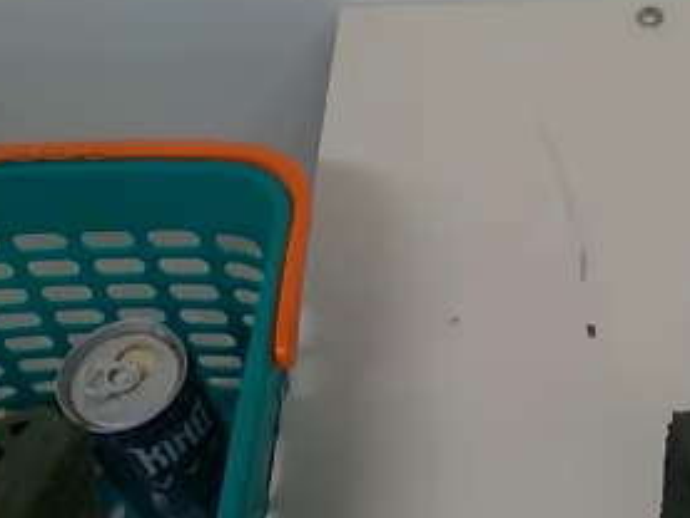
The basket at pixel (x=272, y=175) — depth?
A. 4.0 cm B. 8.8 cm C. 19.1 cm D. 41.4 cm
D

Say whether point (x=175, y=302) sits closer to the lens than point (x=282, y=364) does.
A. No B. Yes
A

Which of point (x=73, y=275) and point (x=541, y=419) is at the greater distance from the camera?
A. point (x=541, y=419) B. point (x=73, y=275)
B

Is point (x=242, y=100) farther from the camera than point (x=472, y=65)?
A. No B. Yes
B

